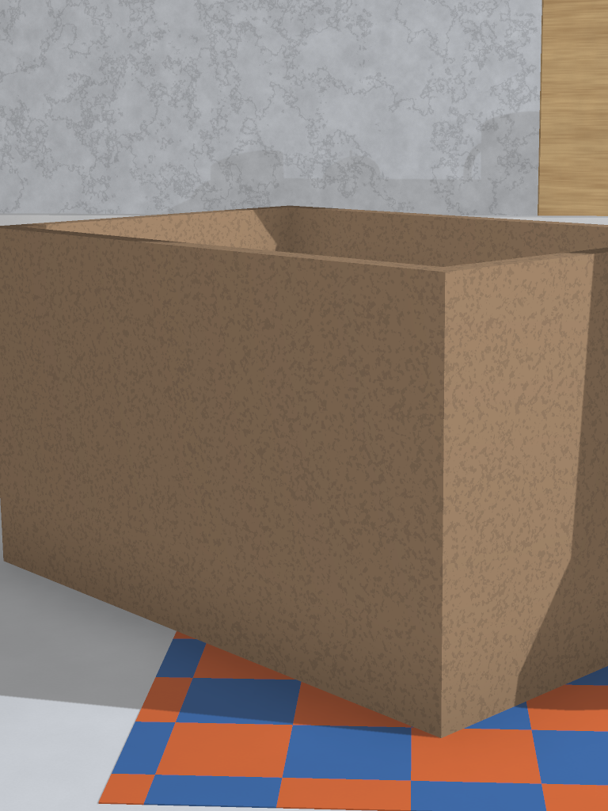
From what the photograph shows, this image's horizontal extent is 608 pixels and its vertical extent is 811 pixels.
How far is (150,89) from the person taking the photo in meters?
4.023

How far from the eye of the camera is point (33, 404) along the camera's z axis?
2.330 ft

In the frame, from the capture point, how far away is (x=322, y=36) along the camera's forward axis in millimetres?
3832

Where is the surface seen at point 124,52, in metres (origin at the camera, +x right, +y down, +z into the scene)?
(-0.490, -0.964, 4.028)

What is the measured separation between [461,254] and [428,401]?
24.3cm

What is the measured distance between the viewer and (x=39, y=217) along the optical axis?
1.262 m

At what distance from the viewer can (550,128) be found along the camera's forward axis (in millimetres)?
2023

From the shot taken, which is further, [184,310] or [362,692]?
[184,310]

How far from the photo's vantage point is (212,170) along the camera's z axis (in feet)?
13.146

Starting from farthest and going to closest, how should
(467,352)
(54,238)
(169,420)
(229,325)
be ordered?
1. (54,238)
2. (169,420)
3. (229,325)
4. (467,352)

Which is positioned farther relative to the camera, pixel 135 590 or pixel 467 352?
pixel 135 590

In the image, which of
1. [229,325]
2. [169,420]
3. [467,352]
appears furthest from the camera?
[169,420]

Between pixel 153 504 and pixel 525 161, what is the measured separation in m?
3.200

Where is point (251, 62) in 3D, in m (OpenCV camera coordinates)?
(-0.140, -0.911, 3.911)

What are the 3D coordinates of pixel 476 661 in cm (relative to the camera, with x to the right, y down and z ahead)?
(6.4, 9.5, 54.5)

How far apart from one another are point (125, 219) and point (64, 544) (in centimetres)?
17.3

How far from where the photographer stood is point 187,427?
62.2 centimetres

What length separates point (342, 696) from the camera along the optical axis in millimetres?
574

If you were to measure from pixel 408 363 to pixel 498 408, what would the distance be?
3.8 centimetres

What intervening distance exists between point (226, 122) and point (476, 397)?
353.7 cm

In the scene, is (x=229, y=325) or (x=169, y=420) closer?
(x=229, y=325)

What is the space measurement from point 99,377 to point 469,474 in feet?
0.686

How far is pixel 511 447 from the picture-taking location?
0.541 meters
